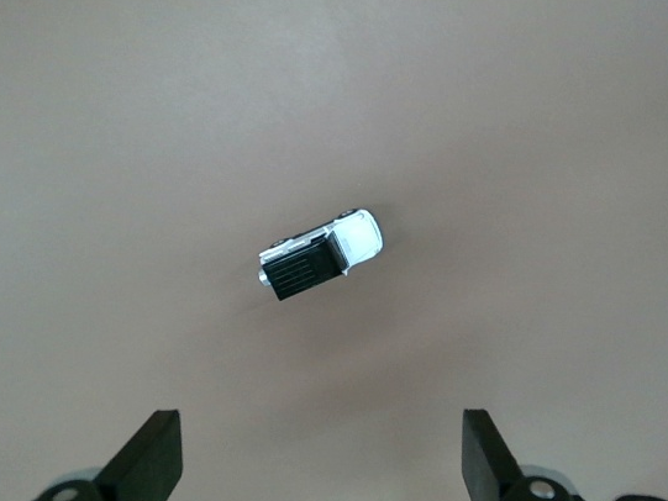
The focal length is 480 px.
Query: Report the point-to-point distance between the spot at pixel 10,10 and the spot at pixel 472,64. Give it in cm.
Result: 44.3 centimeters
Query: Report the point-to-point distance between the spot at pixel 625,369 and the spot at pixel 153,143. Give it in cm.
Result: 60.1 centimeters
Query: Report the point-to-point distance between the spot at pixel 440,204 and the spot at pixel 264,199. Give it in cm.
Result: 18.7 centimeters
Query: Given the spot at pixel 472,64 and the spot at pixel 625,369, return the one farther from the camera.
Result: the spot at pixel 625,369
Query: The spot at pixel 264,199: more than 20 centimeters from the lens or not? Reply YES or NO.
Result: YES
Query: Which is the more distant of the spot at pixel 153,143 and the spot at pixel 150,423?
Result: the spot at pixel 153,143
